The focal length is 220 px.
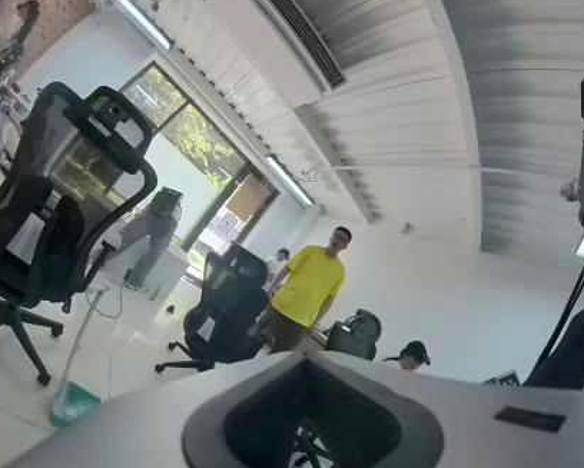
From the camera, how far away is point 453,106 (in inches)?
70.90

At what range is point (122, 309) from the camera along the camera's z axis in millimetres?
2091

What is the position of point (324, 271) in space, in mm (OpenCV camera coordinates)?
(372, 434, 2460)

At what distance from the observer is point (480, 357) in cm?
224.4

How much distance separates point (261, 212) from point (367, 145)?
3.68 meters

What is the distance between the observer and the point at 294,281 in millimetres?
2416

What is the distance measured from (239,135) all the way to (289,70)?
9.561ft

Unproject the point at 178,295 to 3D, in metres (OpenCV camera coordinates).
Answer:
(-2.181, 1.157, 3.825)

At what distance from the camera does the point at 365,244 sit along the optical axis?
471.8 centimetres

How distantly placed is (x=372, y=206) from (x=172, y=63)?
543.5 cm

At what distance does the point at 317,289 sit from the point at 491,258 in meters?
3.27

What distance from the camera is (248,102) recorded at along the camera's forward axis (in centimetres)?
406.8

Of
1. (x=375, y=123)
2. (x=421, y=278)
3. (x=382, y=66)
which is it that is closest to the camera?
(x=382, y=66)

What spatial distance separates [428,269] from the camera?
353.6 cm

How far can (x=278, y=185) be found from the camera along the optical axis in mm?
6066

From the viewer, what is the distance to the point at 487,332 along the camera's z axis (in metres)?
2.36

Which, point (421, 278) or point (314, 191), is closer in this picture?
point (421, 278)

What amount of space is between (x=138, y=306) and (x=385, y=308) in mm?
3899

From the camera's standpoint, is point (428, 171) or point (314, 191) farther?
point (314, 191)

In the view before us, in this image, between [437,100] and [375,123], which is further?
[375,123]

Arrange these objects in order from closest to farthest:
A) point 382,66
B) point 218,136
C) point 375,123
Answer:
1. point 382,66
2. point 375,123
3. point 218,136

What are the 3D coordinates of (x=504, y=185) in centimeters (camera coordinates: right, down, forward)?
(273.8, -66.2, 202.4)

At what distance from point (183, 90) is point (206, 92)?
26.93 inches
